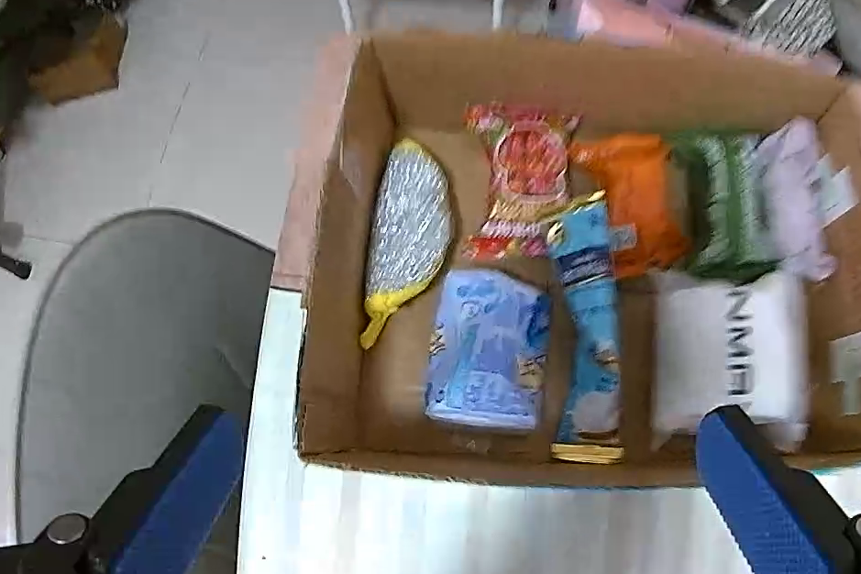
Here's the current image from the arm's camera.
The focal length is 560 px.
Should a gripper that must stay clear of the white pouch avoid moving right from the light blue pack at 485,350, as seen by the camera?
yes

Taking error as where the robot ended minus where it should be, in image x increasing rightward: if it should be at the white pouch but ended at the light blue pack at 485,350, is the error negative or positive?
negative

